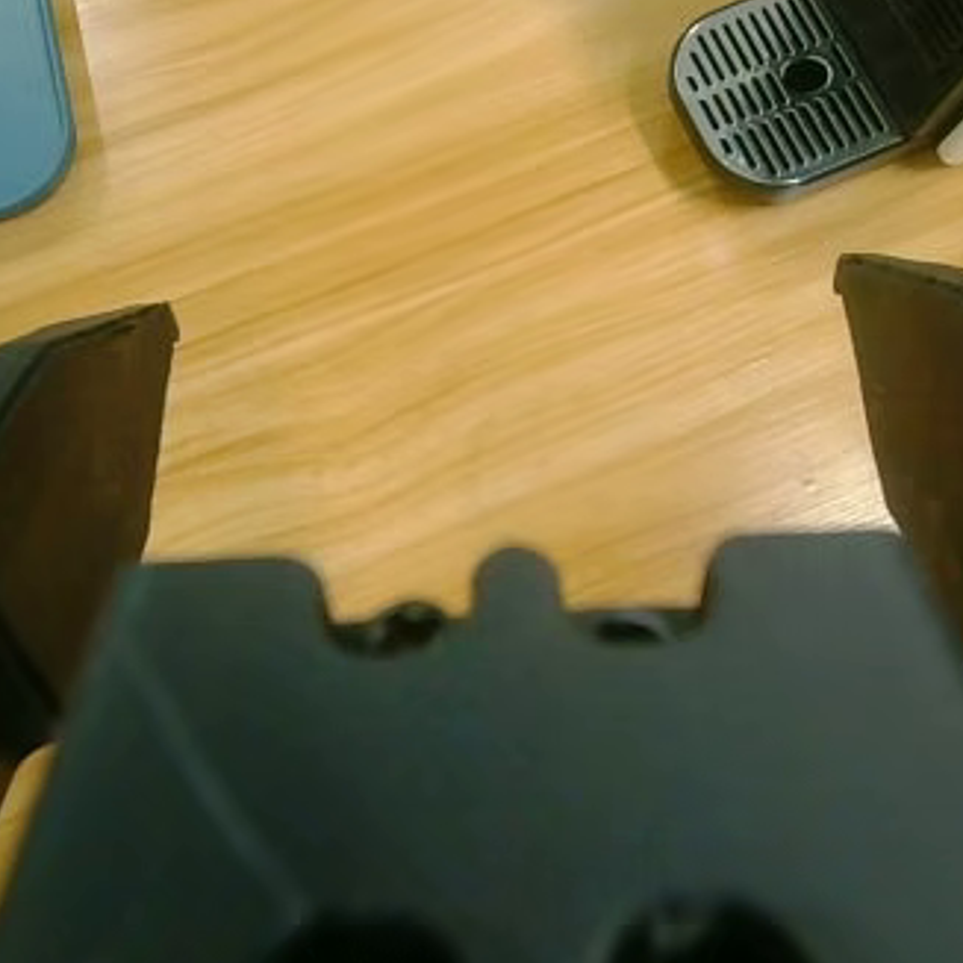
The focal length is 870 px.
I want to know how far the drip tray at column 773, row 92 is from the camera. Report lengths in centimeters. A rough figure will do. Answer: 35 cm.
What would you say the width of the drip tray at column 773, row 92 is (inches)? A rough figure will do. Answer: 3 in.
